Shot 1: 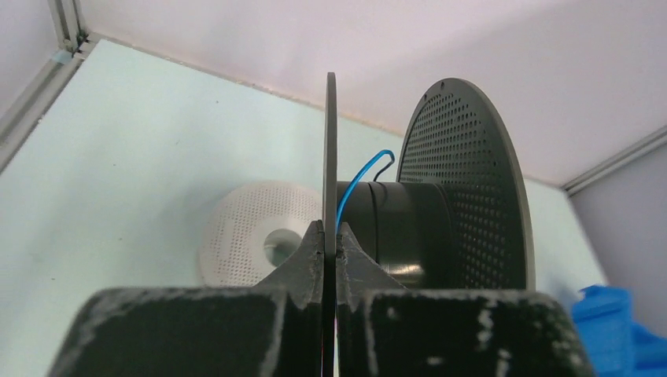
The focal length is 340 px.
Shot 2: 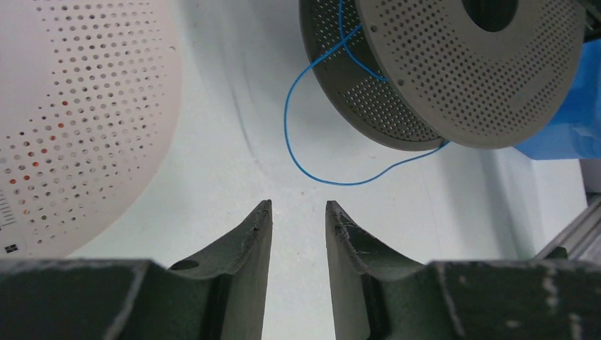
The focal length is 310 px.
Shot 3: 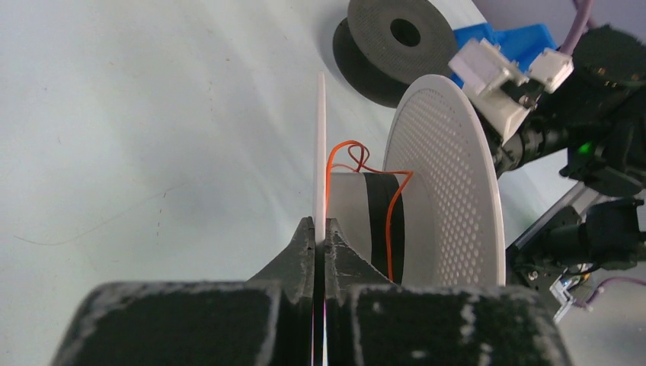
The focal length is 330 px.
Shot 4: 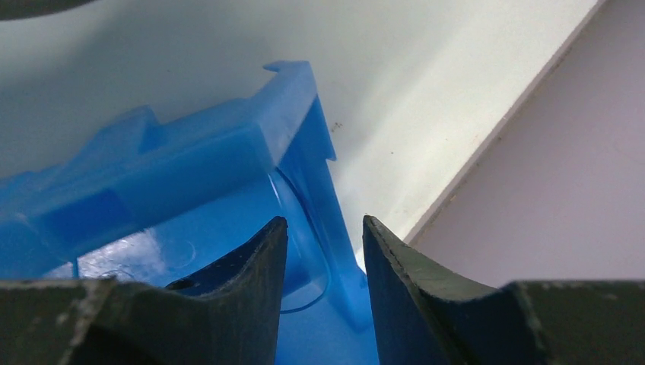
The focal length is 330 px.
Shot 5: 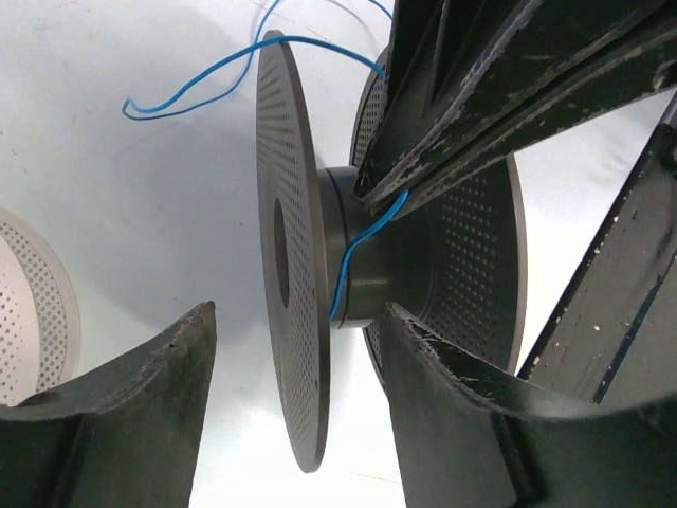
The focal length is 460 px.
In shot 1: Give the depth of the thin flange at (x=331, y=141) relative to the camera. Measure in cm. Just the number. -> 13.1
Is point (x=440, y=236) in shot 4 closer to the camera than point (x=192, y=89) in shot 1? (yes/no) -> Yes
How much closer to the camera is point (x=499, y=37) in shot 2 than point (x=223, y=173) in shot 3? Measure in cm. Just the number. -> 22.5
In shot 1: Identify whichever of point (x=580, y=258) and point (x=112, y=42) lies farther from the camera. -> point (x=580, y=258)
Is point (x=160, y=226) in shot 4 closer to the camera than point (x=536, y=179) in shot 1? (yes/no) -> Yes
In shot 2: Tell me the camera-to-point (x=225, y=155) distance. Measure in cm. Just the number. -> 24.0
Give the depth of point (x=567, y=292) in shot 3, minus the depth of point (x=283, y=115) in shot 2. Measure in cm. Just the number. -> 26.4
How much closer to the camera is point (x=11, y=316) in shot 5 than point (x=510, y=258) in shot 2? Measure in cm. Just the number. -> 21.8
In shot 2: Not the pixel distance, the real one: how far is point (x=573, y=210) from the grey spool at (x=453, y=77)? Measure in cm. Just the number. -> 57.2
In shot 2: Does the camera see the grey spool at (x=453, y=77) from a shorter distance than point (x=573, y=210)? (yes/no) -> Yes
